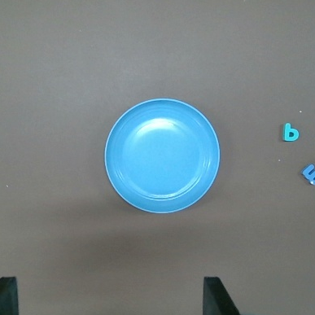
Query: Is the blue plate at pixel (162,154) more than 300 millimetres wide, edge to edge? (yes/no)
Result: No
